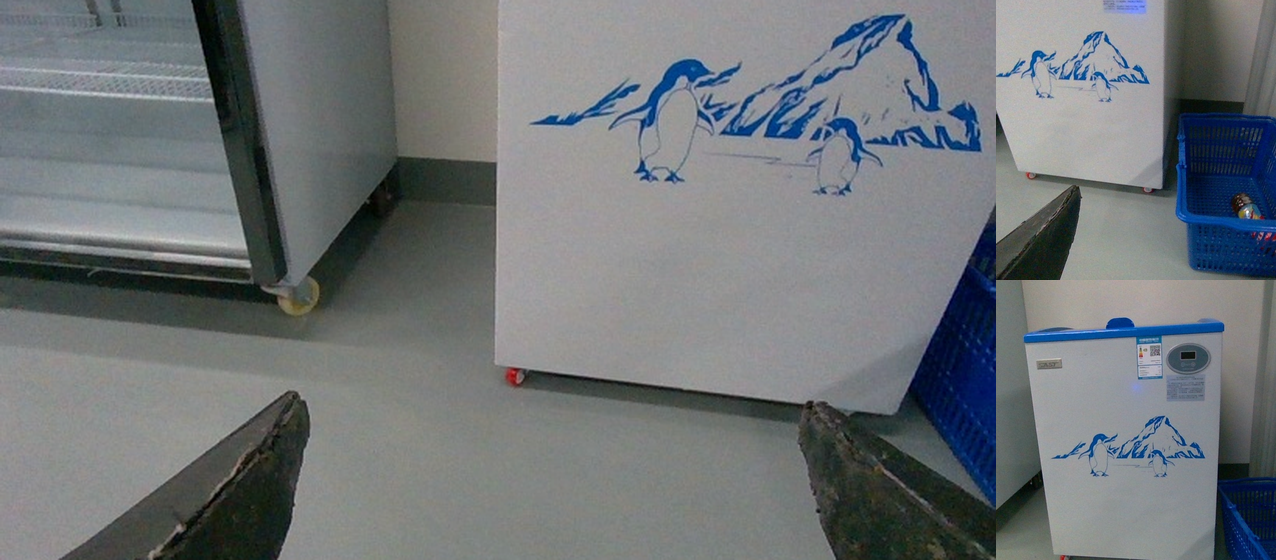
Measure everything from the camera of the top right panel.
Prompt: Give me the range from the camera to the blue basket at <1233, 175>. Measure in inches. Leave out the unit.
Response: 34.4

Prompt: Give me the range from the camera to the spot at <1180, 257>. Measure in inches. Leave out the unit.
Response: 26.4

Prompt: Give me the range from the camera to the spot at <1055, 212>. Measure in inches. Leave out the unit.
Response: 3.3

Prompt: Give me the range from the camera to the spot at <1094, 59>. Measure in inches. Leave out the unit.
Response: 24.6

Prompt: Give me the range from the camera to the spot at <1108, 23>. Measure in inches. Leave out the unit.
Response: 22.5

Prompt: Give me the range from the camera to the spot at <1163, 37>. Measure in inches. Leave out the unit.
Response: 22.2

